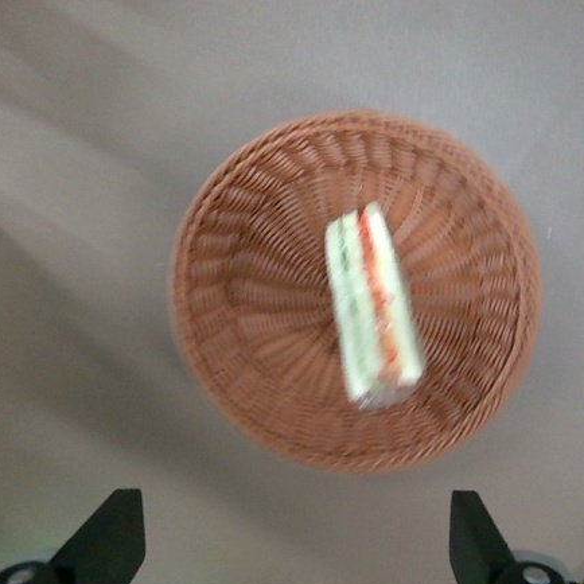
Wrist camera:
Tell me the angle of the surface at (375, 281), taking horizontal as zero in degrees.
41 degrees.

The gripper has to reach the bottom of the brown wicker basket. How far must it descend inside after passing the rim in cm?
4.6 cm.

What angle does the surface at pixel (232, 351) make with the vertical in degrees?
39 degrees.

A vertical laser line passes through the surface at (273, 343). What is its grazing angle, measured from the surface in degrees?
88 degrees.

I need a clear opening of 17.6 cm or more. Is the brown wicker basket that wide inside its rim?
Yes.

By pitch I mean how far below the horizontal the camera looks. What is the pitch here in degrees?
73 degrees.

